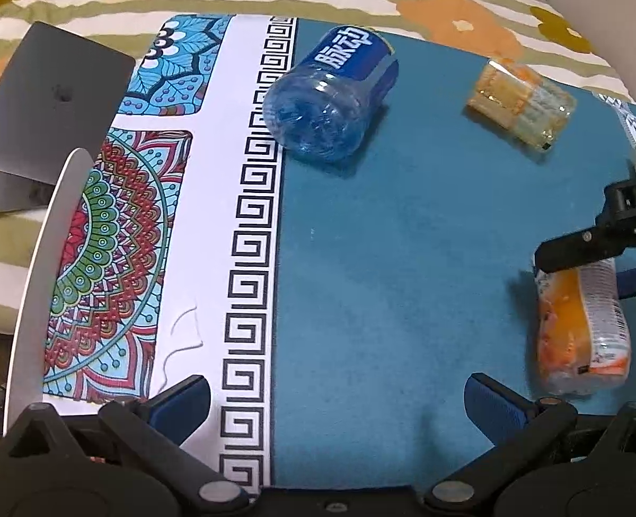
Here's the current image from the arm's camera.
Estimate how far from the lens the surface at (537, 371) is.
21.3 centimetres
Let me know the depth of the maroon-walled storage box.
Maroon-walled storage box not found
